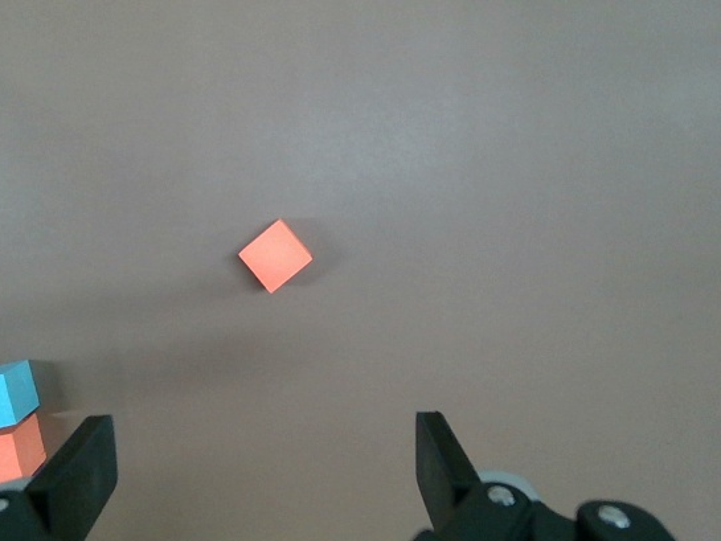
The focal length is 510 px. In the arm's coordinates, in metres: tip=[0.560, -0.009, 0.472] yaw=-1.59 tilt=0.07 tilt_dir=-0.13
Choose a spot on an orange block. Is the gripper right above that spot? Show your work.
Orange block: at (274, 254)
Spot straight below the gripper: (285, 270)
Error right in the image ≈ -0.011 m
Error up in the image ≈ 0.018 m
Image right, in the arm's axes = (cos(yaw), sin(yaw)) = (cos(-1.59), sin(-1.59)) = (-0.019, -1.000)
Image up, in the arm's axes = (-sin(yaw), cos(yaw)) = (1.000, -0.019)
Move = error right · image right + error up · image up = -0.011 · (-0.019, -1.000) + 0.018 · (1.000, -0.019) = (0.018, 0.011) m
Goal = tip + move = (0.560, -0.009) + (0.018, 0.011) = (0.578, 0.002) m
Length of the move = √(0.018² + 0.011²) = 0.021 m
Lined up (within 0.02 m)? 0.021 ≥ 0.02, so no
